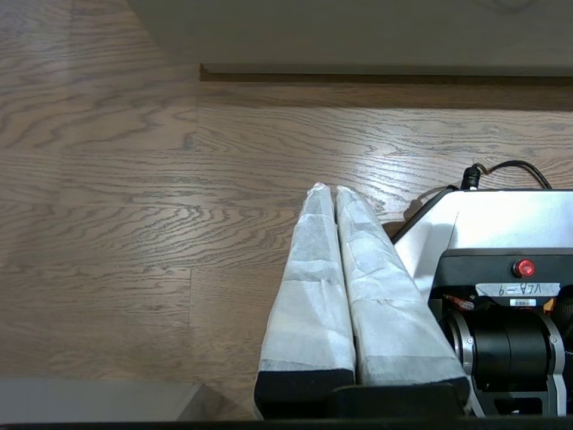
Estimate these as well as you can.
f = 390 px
<question>Tell me if pixel <279, 184> is nearer to the camera than 2m. Yes or no?</question>
<answer>Yes.</answer>
<question>What depth does the camera see pixel <99, 155> at? (in meters)</question>
<answer>0.87m.</answer>
<question>how far is pixel <362, 141> from pixel <238, 297> in real life
(in meters)</question>
<answer>0.43m.</answer>
<question>Please compare pixel <479, 307> and pixel <238, 297> and say which is nearer to the camera.</question>
<answer>Pixel <479, 307>.</answer>
<question>How far from the camera would you say pixel <179, 164> is? (in meters)</question>
<answer>0.87m.</answer>
<question>Checking: how far is pixel <99, 155> from pixel <279, 184>? (in meters)</question>
<answer>0.41m.</answer>
<question>At what distance from the camera does pixel <416, 245> appear? (in meters)</question>
<answer>0.59m.</answer>
<question>Judging from the image, how far is pixel <479, 307> from pixel <179, 164>? (in meters)</question>
<answer>0.66m.</answer>
